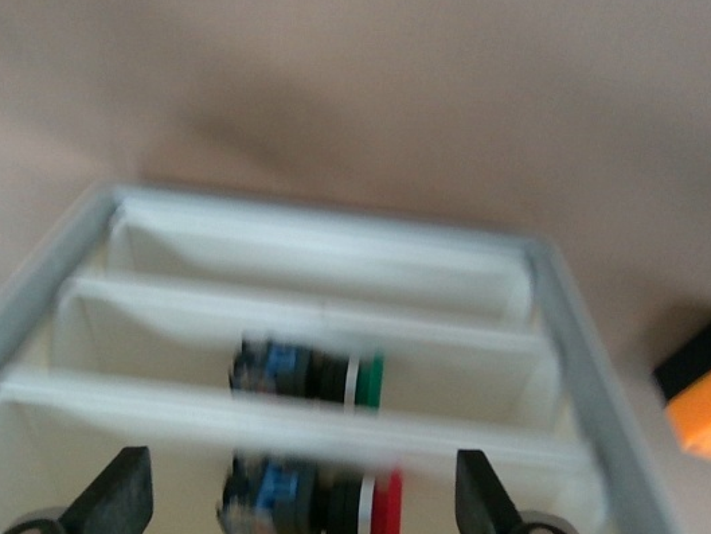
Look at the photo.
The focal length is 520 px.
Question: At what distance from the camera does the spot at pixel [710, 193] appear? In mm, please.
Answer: 304

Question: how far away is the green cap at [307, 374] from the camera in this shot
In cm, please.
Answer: 26.8

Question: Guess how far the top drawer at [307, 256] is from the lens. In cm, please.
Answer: 32.3

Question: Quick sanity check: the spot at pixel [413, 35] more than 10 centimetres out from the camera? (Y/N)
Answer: Y

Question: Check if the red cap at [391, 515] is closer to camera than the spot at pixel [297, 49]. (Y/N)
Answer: Y

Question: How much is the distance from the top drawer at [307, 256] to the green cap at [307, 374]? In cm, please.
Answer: 8.4

